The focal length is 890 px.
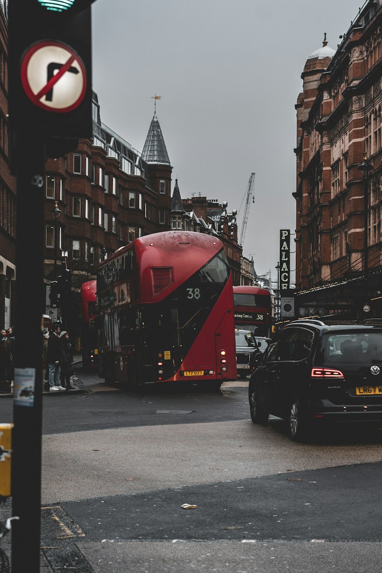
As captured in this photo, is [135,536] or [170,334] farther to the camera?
[170,334]

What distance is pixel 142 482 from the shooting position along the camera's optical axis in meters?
9.33

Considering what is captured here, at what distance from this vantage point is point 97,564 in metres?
5.82

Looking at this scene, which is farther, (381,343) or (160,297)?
(160,297)

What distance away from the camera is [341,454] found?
37.8ft

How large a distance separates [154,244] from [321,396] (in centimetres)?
1206

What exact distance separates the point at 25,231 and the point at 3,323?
46957 mm

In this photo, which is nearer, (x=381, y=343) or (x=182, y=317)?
(x=381, y=343)

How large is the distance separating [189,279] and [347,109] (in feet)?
124

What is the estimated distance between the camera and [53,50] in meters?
3.49

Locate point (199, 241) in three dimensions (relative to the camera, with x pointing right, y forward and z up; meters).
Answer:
(0.22, 24.27, 1.23)

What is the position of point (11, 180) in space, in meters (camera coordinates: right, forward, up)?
(-10.83, 53.95, 6.35)

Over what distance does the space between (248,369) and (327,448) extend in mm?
22801

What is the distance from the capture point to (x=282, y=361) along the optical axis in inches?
548

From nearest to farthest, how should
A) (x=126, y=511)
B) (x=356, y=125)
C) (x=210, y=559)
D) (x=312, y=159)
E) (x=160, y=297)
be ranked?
(x=210, y=559)
(x=126, y=511)
(x=160, y=297)
(x=356, y=125)
(x=312, y=159)

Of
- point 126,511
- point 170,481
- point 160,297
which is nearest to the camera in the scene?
point 126,511

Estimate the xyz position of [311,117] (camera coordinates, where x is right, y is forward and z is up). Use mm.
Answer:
(10315, 76529, 14437)

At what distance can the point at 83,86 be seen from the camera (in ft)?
11.6

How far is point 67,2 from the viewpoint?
355cm

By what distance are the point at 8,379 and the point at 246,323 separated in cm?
1805

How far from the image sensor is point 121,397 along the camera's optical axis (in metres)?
23.3

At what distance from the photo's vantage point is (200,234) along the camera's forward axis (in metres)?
25.7

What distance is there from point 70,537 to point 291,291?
58.4 meters
